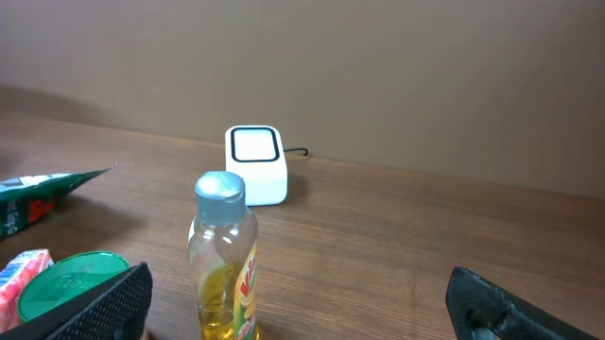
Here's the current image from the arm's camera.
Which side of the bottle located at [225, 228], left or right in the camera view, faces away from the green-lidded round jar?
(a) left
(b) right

(b)

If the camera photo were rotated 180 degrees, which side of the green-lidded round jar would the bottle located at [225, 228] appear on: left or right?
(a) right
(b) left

(b)

